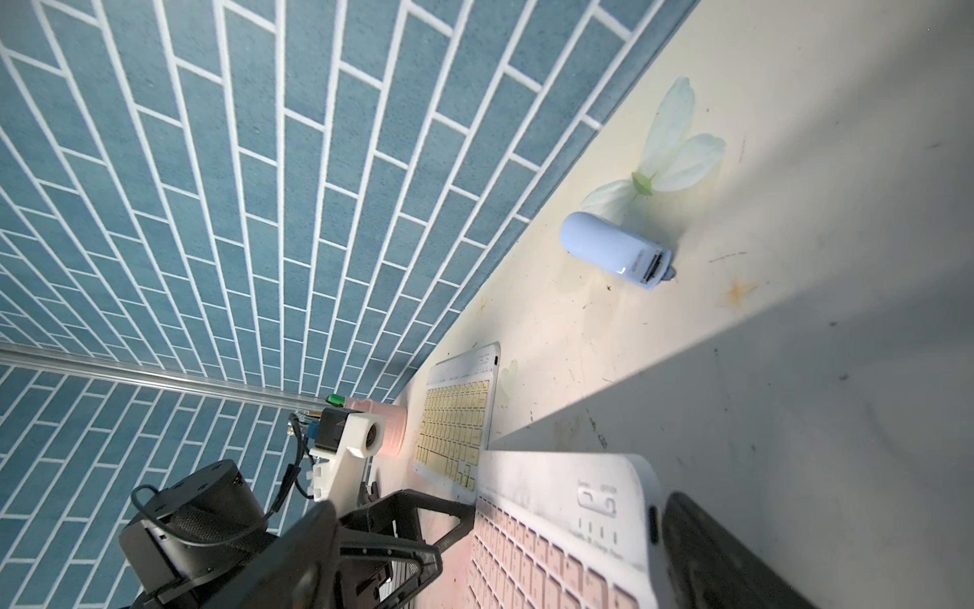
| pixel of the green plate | Not in the image. |
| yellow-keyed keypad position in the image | column 454, row 422 |
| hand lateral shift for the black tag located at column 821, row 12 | Not in the image. |
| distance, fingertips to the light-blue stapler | 13.9 cm. |
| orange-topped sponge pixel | Orange-topped sponge not visible. |
